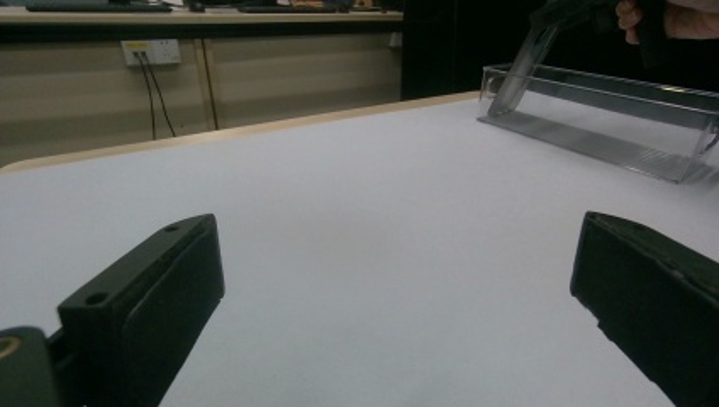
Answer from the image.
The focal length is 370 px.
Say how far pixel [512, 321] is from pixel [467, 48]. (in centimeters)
150.7 centimetres
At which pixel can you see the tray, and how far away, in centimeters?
[611, 116], 39.3 centimetres
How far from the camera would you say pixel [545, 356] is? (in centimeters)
18.6 centimetres
